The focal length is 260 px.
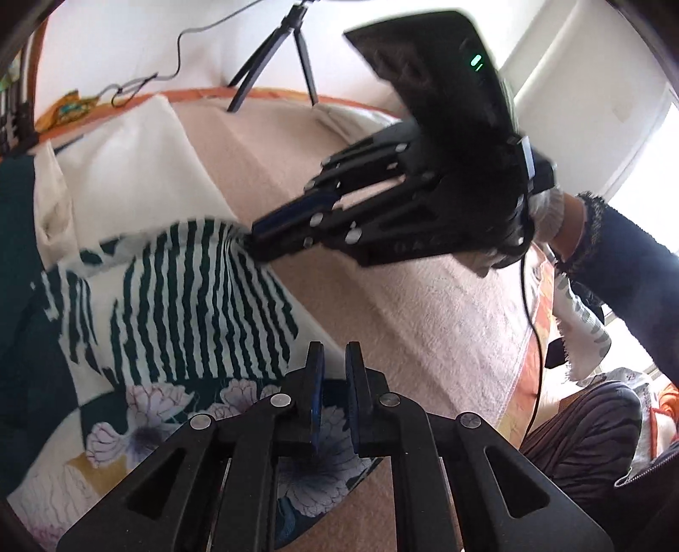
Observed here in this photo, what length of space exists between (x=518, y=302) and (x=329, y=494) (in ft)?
0.99

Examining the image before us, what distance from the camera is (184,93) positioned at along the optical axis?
0.27 m

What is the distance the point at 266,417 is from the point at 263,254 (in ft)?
0.30

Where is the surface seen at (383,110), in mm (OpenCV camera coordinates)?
(137, -489, 608)

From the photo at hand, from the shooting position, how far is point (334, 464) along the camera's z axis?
94mm

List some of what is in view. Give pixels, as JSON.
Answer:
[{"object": "sleeve", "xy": [628, 255]}]

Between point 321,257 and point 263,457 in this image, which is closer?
point 263,457

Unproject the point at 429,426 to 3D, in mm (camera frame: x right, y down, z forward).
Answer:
(27, 41, 63)

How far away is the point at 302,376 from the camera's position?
9.3 centimetres

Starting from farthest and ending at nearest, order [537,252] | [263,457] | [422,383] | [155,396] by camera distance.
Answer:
[537,252], [422,383], [155,396], [263,457]

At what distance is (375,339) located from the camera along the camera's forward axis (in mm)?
155

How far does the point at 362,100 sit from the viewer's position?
542mm

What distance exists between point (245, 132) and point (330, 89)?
0.36m

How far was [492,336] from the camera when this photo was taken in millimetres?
204

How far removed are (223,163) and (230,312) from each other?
0.14 m

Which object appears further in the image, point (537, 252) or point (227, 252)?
point (537, 252)

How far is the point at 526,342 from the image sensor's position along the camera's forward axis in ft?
0.75

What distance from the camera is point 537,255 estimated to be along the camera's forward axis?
41.1 cm
